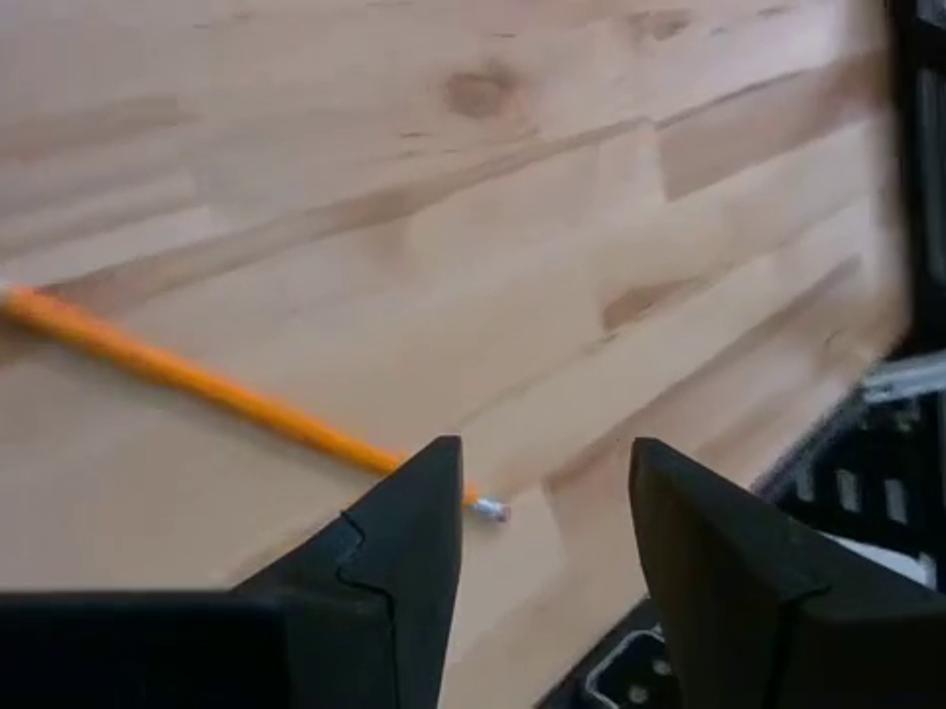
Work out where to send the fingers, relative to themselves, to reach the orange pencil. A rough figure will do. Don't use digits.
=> left: thirteen centimetres, up: one centimetre, forward: five centimetres
